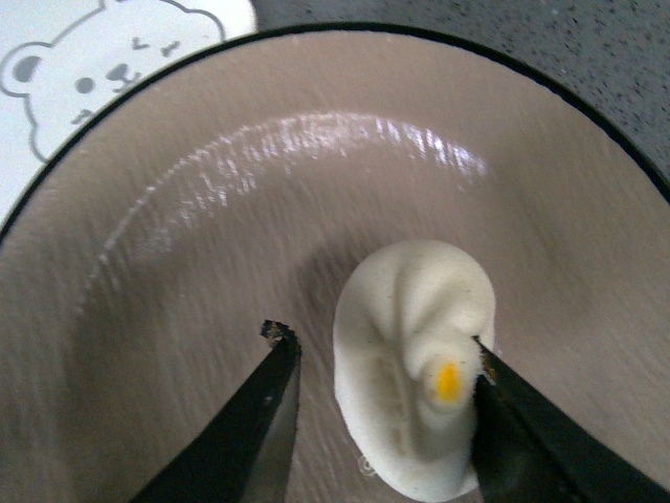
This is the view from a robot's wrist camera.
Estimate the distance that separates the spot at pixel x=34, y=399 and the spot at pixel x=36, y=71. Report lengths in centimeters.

Roughly 19.1 cm in a straight line.

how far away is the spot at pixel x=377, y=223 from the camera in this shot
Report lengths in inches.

5.9 in from the camera.

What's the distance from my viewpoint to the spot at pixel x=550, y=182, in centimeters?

About 13.5 cm.

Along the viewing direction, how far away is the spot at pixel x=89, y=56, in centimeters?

22.5 cm.

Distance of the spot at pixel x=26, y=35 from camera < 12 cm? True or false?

False

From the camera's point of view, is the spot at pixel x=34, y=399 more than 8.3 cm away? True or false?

True

